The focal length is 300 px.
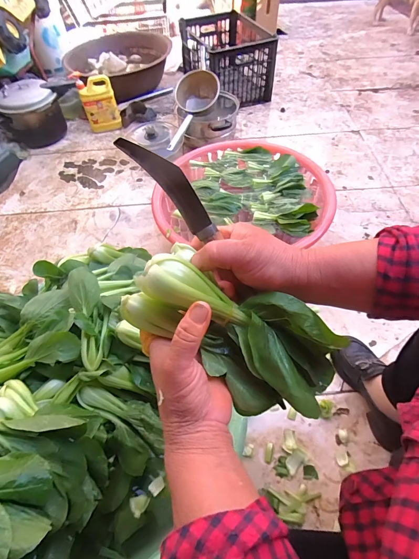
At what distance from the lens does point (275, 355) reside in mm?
273

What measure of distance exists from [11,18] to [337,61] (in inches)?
59.63

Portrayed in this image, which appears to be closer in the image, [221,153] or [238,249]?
[238,249]

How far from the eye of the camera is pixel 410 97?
138.7cm

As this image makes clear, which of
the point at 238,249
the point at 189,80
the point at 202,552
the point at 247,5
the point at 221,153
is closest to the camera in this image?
the point at 202,552

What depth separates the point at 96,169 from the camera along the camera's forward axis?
48.11 inches

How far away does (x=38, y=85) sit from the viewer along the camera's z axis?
3.945ft

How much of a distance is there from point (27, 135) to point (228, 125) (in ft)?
2.764

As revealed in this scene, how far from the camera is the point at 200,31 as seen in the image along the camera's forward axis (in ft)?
4.825

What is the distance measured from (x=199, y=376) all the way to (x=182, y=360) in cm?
2.2

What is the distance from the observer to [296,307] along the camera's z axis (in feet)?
0.890

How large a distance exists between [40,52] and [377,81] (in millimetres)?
1650

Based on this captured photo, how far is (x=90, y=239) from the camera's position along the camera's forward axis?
3.347 ft

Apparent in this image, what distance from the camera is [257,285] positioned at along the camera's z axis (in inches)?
11.10

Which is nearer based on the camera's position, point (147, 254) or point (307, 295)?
point (307, 295)

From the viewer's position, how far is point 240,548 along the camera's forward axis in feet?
0.626

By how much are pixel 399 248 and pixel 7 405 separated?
507 mm

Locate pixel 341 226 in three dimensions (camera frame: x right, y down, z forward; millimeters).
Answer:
(440, -178, 1009)

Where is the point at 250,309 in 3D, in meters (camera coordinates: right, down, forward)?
(0.038, 0.028, 0.285)

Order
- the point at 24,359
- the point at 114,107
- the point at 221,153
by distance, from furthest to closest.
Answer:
1. the point at 114,107
2. the point at 221,153
3. the point at 24,359

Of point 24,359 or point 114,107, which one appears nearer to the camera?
point 24,359

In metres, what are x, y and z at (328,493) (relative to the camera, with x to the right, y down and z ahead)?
(0.228, 0.408, 0.578)

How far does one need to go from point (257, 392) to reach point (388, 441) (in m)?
0.516
